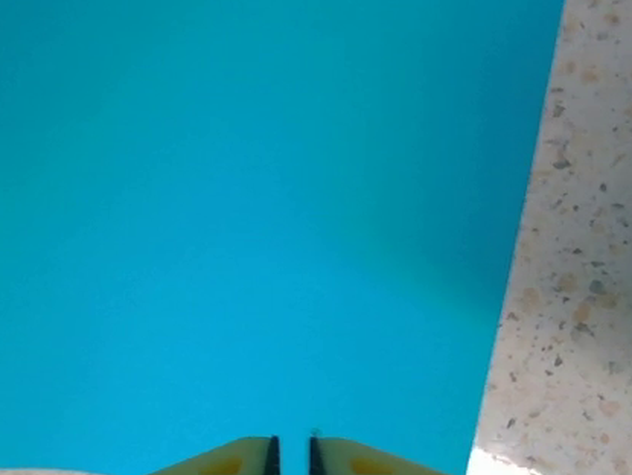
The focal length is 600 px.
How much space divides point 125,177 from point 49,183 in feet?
0.073

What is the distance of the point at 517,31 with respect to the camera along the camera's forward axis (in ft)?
0.448

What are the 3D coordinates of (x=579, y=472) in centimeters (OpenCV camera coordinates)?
(5.9, 5.3, 13.5)

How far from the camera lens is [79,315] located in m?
0.177

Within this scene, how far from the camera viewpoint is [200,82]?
0.529 ft

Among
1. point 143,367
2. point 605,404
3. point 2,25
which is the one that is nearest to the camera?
point 605,404

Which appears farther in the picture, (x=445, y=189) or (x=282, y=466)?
(x=282, y=466)

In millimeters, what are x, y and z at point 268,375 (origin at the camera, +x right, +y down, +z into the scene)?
(-14, 40, 171)

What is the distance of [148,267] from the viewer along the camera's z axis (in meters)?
0.173

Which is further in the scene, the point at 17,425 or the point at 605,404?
the point at 17,425

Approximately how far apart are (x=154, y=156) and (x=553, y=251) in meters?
0.106

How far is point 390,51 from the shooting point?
0.150 m

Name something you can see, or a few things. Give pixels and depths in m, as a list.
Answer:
- flat paper (192, 177): 0.166 m
- thin slit (293, 445): 0.170 m

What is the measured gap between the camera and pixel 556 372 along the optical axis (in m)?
0.136

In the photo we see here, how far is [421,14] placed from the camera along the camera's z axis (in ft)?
0.479

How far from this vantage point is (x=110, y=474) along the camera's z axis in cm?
19.4

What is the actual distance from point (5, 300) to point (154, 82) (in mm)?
79
